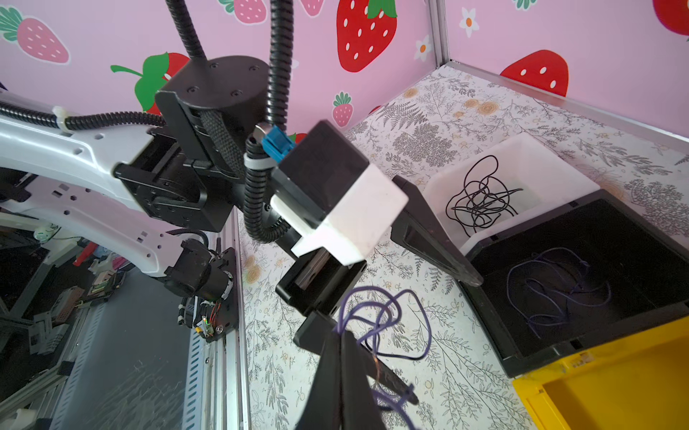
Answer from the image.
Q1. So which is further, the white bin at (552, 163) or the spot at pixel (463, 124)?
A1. spot at pixel (463, 124)

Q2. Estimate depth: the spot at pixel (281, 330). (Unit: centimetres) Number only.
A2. 42.7

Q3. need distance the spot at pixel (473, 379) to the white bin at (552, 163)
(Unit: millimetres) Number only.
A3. 273

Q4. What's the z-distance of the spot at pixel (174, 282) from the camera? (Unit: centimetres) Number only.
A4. 42.7

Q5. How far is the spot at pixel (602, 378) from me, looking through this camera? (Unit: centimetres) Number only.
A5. 24.1

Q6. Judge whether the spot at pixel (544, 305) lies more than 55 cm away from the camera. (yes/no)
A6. No.

